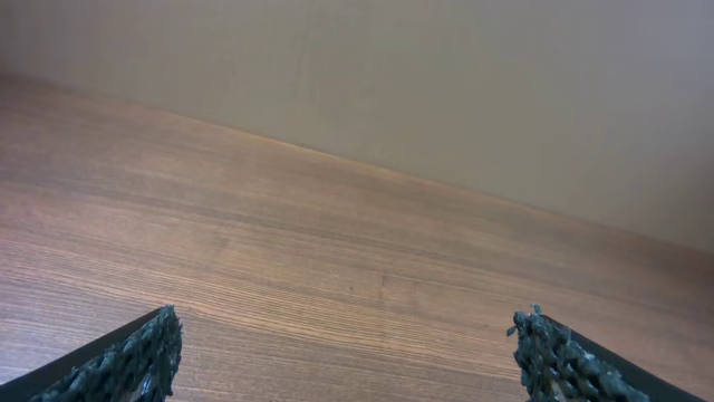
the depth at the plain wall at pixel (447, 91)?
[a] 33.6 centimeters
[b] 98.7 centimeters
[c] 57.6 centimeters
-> [c] 57.6 centimeters
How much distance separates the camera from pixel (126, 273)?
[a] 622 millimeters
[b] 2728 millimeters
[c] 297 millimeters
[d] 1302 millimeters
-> [c] 297 millimeters
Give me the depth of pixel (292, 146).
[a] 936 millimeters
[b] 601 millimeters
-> [b] 601 millimeters
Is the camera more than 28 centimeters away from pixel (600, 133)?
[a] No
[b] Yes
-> [b] Yes
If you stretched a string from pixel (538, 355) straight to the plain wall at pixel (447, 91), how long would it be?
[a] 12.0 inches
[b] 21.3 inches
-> [b] 21.3 inches
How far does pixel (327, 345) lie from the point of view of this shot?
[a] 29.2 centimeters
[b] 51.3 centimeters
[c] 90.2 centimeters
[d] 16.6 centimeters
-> [a] 29.2 centimeters
